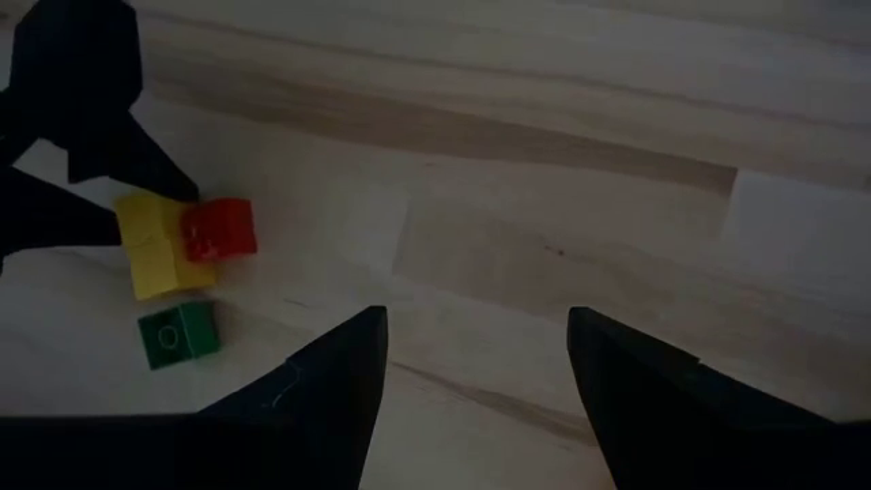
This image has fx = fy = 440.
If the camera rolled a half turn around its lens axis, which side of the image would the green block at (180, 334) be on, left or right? right
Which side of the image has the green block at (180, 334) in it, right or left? left
